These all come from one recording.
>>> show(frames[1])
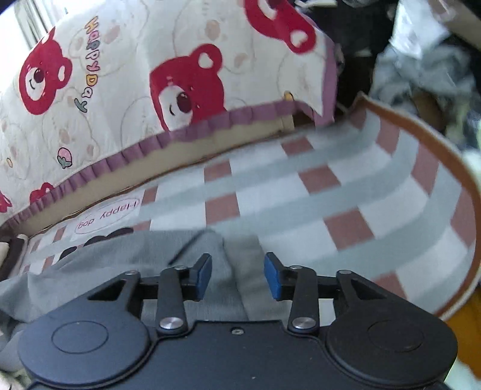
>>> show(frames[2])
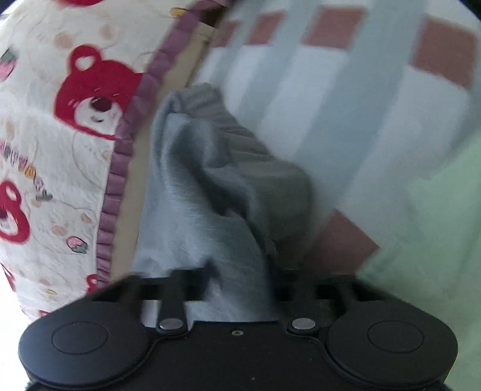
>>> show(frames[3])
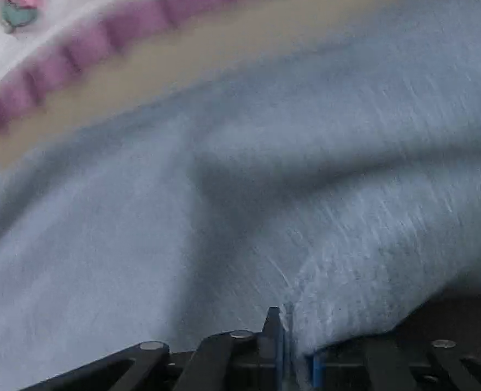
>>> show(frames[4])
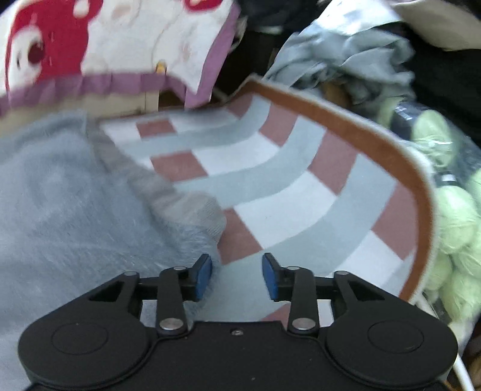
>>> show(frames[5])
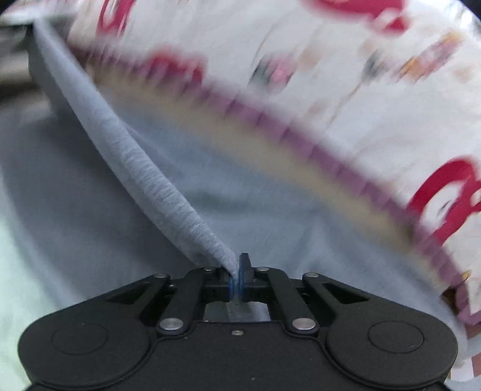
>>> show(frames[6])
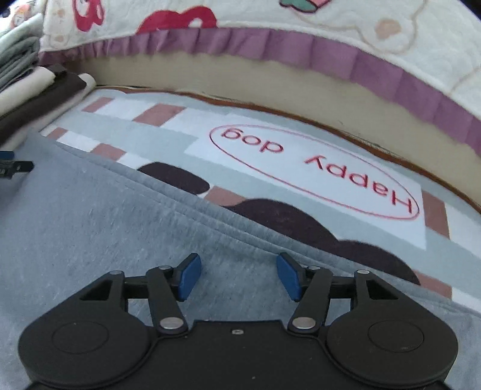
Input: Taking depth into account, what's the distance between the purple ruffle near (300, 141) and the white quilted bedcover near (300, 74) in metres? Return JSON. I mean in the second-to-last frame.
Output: {"value_m": 0.118}
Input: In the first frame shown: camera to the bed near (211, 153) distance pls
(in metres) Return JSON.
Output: {"value_m": 0.599}
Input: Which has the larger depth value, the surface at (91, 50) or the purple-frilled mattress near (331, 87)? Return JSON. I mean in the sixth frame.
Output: {"value": "surface at (91, 50)"}
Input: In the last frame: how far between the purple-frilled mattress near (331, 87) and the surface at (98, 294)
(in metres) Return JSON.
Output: {"value_m": 0.306}
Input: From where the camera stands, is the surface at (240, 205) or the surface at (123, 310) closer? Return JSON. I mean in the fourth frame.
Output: {"value": "surface at (123, 310)"}
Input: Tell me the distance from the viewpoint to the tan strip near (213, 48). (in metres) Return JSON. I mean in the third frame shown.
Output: {"value_m": 0.376}
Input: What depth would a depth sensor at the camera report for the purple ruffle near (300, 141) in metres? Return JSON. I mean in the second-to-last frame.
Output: {"value_m": 0.367}
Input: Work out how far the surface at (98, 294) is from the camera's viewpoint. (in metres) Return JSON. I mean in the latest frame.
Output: {"value_m": 0.076}
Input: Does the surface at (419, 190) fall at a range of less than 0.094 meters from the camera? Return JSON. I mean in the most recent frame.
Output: {"value": false}
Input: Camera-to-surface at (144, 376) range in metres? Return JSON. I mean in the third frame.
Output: {"value_m": 0.076}
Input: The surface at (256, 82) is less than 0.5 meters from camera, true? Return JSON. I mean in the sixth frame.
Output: {"value": true}
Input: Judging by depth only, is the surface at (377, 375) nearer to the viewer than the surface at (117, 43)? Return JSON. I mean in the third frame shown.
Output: {"value": true}
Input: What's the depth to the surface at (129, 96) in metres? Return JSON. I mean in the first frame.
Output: {"value_m": 0.455}
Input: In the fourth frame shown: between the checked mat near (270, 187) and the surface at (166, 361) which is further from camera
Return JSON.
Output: {"value": "checked mat near (270, 187)"}
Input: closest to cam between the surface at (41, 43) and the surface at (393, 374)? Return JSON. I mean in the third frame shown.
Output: {"value": "surface at (393, 374)"}
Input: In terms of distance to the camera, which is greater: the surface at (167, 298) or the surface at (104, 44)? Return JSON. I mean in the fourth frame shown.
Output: {"value": "surface at (104, 44)"}
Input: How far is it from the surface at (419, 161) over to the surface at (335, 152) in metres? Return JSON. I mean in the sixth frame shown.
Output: {"value_m": 0.134}
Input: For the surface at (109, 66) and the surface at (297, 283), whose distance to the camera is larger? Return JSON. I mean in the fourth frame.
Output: {"value": "surface at (109, 66)"}
